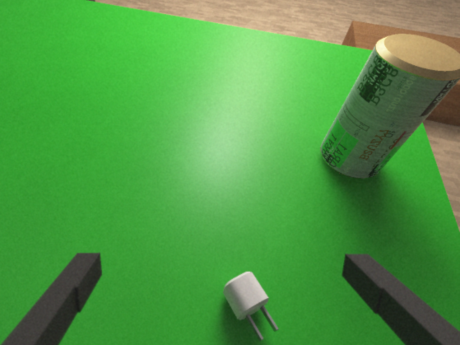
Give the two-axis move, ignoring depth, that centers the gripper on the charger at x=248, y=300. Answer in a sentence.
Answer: The sideways and vertical offset from the gripper's axis to the charger at x=248, y=300 is 1.0 inches right and 2.7 inches down.
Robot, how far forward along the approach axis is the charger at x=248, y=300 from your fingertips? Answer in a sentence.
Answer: Depth-wise, along the approach, the charger at x=248, y=300 lies in front of the fingers by 2.7 inches.
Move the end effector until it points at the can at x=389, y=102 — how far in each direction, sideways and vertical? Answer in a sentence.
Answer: The horizontal and vertical correction to target the can at x=389, y=102 is 5.7 inches right and 2.4 inches up.
